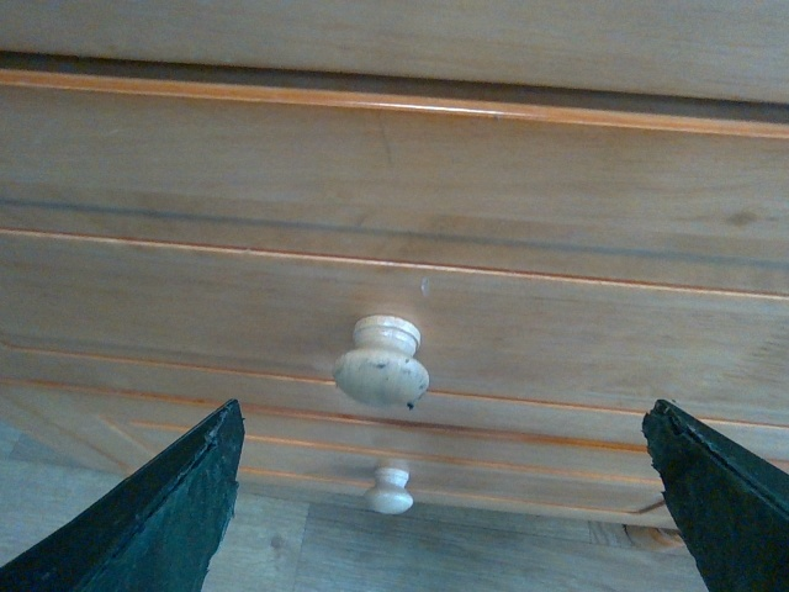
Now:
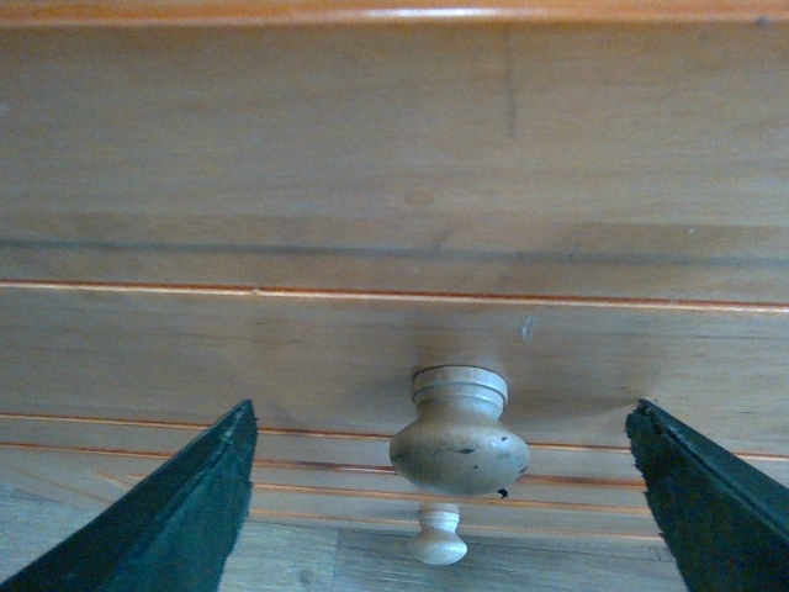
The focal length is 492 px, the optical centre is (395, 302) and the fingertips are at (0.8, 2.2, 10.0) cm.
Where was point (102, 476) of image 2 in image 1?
[106, 422]
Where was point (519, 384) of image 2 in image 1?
[428, 333]
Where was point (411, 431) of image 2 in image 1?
[346, 354]
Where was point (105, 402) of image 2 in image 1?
[128, 340]
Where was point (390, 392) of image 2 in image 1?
[339, 337]
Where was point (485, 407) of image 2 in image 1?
[400, 344]
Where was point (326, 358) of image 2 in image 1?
[294, 305]
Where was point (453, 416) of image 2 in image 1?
[376, 346]
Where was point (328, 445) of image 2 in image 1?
[297, 390]
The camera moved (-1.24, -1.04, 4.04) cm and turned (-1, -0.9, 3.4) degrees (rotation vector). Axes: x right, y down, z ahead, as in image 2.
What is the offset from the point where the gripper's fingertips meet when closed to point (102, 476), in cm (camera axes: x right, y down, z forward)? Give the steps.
In image 1: (106, 422)
Lens distortion: small
Without the rotation = (106, 422) rotated by (1, 0.9, -3.4) degrees = (125, 428)
Shift in y = 428 - 476 = -48 px
Pixels from centre = 428 - 302 = 126 px
Depth = (focal length · move down - pixels from centre · move ahead) / shift = (492 · (-1.04) - 126 · 4.04) / (-48) = (-511.68 - 509.04) / (-48) = -1020.72 / (-48) = 21.3 cm
Right of the camera ≈ -12.9 cm
Down from the camera ≈ 7.6 cm
Offset = (right, down, depth) - fingertips = (-12.9, 7.6, 21.3) - (0.8, 2.2, 10.0) = (-13.7, 5.4, 11.3) cm
Would the fingertips close on that exact spot? no
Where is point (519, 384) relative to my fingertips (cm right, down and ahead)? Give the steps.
In image 1: (428, 333)
Lens distortion: small
Without the rotation = (428, 333) rotated by (1, 0.9, -3.4) degrees = (437, 322)
Shift in x = 437 - 519 = -82 px
Pixels from centre = 437 - 395 = 42 px
Depth = (focal length · move right - pixels from centre · move ahead) / shift = (492 · (-1.24) - 42 · 4.04) / (-82) = (-610.08 - 169.68) / (-82) = -779.76 / (-82) = 9.5 cm
Right of the camera = (x - centre x) · depth / focal length = (519 - 395) · 9.5 / 492 = 2.4 cm
Down from the camera = (y - centre y) · depth / focal length = (384 - 302) · 9.5 / 492 = 1.6 cm
Offset = (right, down, depth) - fingertips = (2.4, 1.6, 9.5) - (0.8, 2.2, 10.0) = (1.6, -0.6, -0.5) cm
Would the fingertips close on that exact spot? yes
